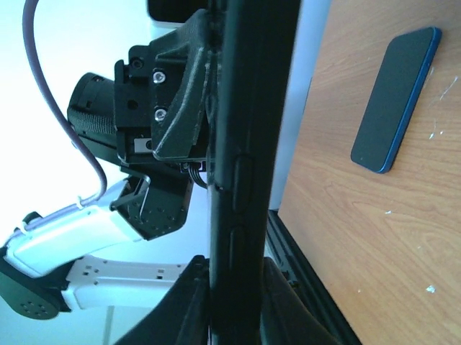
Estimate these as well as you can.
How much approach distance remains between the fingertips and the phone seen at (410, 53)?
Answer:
234 mm.
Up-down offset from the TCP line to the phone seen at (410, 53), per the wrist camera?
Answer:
48 mm up.
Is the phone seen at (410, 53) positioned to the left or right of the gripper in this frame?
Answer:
Right.
